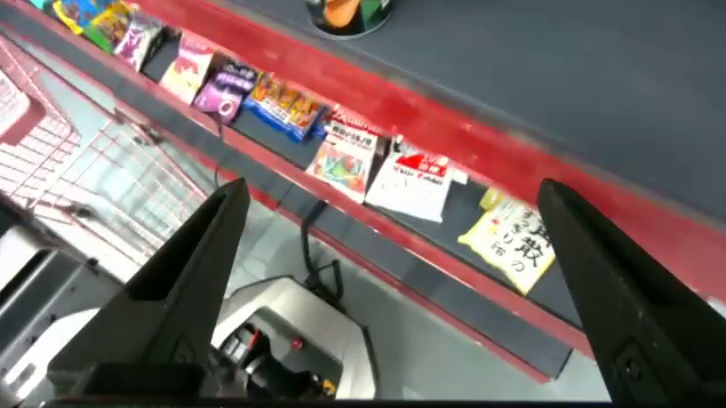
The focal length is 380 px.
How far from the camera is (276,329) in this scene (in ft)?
3.341

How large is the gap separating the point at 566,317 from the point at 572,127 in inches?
17.76

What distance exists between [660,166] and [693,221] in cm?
3.3

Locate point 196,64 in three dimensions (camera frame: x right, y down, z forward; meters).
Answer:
(-0.365, -0.306, 0.828)

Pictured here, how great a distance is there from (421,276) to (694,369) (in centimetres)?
98.7

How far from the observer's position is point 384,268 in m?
1.054

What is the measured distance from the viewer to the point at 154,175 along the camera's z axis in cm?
138.8

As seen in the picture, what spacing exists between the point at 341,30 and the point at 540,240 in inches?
18.58

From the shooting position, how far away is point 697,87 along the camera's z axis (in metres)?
0.222

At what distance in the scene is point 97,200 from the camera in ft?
4.719

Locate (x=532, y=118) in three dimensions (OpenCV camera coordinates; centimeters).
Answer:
(10.3, -5.2, 22.8)

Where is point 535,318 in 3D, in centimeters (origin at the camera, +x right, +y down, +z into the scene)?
(28.0, 18.5, 60.7)

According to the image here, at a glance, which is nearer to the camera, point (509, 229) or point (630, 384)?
point (630, 384)

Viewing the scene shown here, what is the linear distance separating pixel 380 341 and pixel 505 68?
1.003 metres

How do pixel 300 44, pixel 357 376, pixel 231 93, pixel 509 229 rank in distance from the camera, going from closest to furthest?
1. pixel 300 44
2. pixel 509 229
3. pixel 231 93
4. pixel 357 376

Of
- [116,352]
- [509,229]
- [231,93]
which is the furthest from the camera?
[231,93]

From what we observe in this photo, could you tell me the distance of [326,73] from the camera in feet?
0.918

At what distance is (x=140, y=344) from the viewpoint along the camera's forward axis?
0.229 ft

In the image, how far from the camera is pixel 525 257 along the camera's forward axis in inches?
23.19

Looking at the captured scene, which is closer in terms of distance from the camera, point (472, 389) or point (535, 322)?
point (535, 322)

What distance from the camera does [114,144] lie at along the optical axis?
1462 millimetres

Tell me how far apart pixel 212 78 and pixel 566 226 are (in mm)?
865

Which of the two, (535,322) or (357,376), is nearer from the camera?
(535,322)
